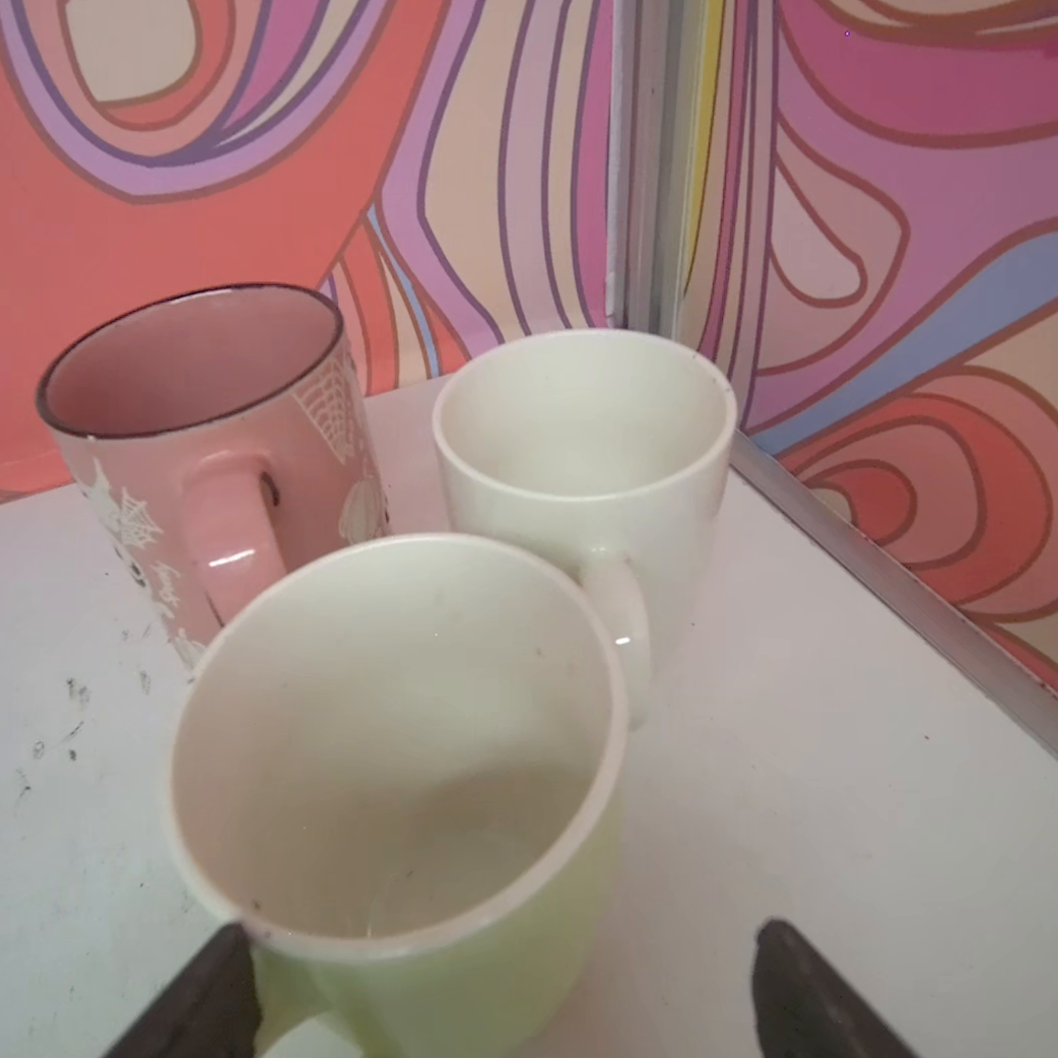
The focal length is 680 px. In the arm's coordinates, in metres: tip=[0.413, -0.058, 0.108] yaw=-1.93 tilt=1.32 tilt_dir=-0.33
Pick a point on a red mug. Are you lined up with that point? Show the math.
Red mug: pixel (222, 465)
Going straight down, the gripper lands at: (483, 960)
Gap right in the image ≈ -0.064 m
Gap up in the image ≈ 0.107 m
Image right, in the arm's axes = (cos(yaw), sin(yaw)) = (cos(-1.93), sin(-1.93)) = (-0.352, -0.936)
Image up, in the arm's axes = (-sin(yaw), cos(yaw)) = (0.936, -0.352)
Move = gap right · image right + gap up · image up = -0.064 · (-0.352, -0.936) + 0.107 · (0.936, -0.352) = (0.123, 0.022) m
New position = tip + move = (0.413, -0.058) + (0.123, 0.022) = (0.536, -0.036) m
Length of the move = √(0.123² + 0.022²) = 0.125 m
Lined up (within 0.02 m)? 0.125 ≥ 0.02, so no
